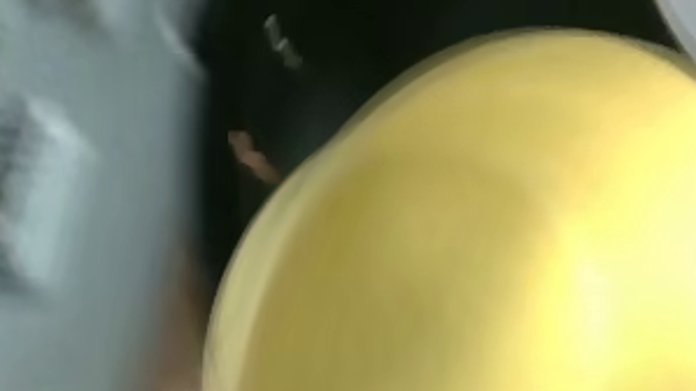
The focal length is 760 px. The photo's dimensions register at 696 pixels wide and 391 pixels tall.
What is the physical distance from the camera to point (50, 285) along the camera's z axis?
0.841 ft

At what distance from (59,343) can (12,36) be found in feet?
0.378

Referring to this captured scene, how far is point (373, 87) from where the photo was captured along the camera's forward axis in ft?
0.853

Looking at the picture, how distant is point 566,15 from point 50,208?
17.6cm

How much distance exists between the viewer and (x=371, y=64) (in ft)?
0.858

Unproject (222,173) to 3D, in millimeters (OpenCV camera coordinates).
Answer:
(-47, -8, 277)

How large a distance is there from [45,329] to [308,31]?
144mm

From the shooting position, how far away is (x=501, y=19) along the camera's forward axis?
0.242m

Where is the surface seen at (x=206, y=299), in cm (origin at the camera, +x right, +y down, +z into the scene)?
(-5.1, 3.7, 26.6)

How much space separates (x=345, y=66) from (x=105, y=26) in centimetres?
8.4

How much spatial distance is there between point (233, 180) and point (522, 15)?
0.114 meters

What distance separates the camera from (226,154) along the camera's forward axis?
0.278 metres

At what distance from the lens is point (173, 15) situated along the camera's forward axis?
266 mm

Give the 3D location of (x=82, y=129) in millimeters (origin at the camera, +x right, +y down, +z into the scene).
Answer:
(-91, -23, 248)

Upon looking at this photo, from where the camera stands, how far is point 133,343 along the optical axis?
0.300m

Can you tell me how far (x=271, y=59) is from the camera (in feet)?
0.920

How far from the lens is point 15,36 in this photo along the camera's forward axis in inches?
8.60
